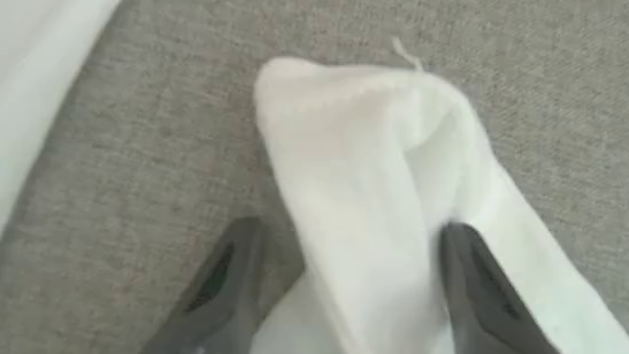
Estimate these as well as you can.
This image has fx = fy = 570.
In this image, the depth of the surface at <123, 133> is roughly 4.4 in.
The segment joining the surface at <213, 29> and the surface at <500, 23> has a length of 2.5 in.
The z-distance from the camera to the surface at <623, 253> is 4.5 in.
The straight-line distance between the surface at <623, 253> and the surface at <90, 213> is 4.2 in.
